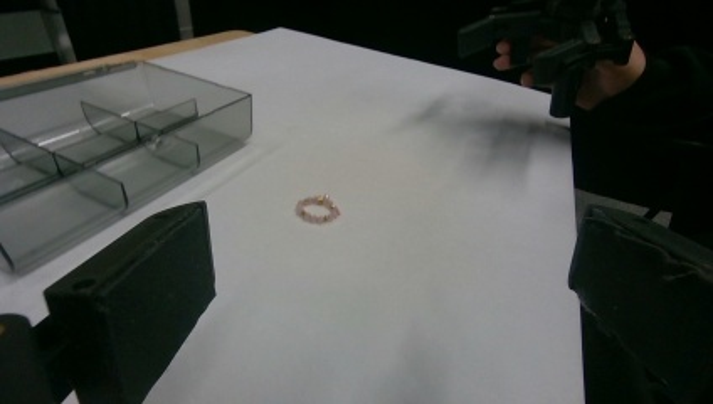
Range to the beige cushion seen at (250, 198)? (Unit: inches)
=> I don't see a beige cushion.
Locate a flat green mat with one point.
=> No flat green mat in view, so I can't say.
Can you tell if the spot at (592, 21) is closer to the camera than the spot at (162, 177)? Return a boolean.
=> false
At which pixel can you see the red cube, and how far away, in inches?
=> I can't see the red cube here.
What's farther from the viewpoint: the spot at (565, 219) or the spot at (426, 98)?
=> the spot at (426, 98)
